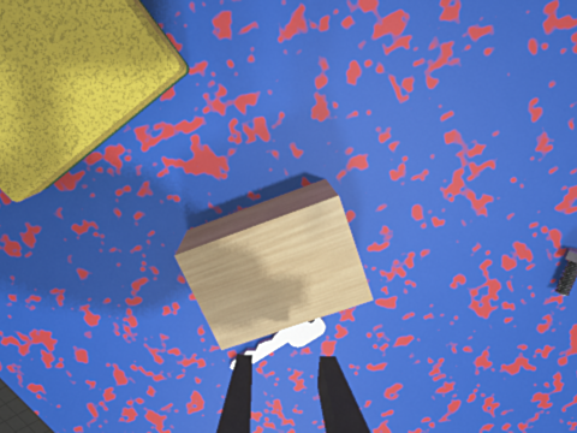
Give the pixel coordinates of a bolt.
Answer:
(572, 270)

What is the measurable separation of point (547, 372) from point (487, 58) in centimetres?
16.9

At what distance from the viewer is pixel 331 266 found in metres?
0.15

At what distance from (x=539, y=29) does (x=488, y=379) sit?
0.566ft

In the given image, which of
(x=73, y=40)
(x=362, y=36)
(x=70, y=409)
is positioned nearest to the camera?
(x=73, y=40)

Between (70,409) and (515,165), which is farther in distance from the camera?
(70,409)

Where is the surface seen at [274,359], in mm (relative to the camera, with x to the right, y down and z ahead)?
(-8, 75, 201)

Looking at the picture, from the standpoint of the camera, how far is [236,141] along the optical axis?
0.16 metres

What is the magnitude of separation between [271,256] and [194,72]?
3.22 inches

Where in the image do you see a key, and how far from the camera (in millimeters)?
(284, 337), 194 millimeters

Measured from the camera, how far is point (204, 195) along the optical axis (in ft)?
0.56

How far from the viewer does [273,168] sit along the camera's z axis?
169 mm

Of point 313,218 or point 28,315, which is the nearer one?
point 313,218

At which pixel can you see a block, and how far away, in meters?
[274, 265], 0.152 meters

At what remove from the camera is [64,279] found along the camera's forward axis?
0.585ft

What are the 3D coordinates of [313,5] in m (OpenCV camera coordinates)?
(0.009, -0.083, 0.150)

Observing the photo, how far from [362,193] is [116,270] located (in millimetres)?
123

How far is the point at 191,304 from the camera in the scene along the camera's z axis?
0.19 meters

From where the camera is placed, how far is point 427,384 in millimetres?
213

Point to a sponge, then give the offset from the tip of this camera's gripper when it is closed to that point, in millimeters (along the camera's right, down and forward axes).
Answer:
[43, 83], offset (-85, -98, 1)

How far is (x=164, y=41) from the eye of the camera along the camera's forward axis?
0.13 m
